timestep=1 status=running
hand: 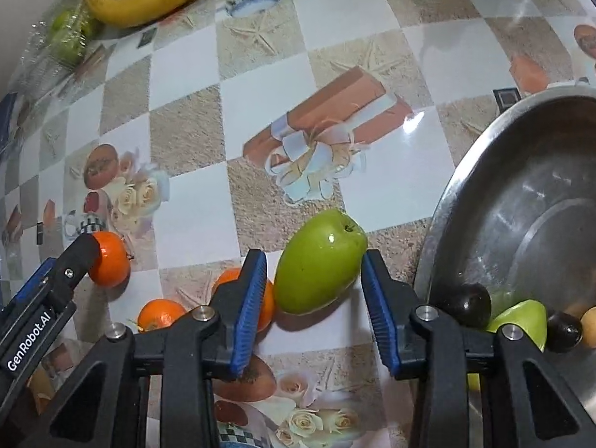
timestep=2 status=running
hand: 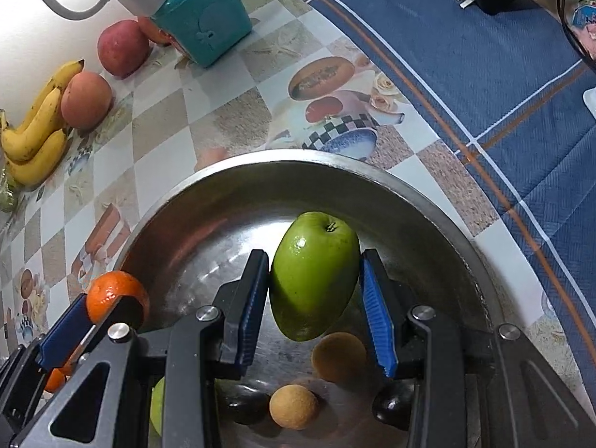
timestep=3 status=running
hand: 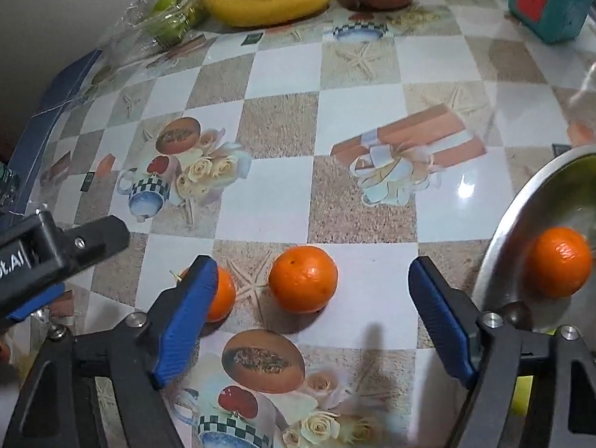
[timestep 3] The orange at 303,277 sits 142 millimeters from the camera.
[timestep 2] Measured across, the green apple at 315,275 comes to 34 millimeters.
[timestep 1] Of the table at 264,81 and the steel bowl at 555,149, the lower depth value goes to the steel bowl.
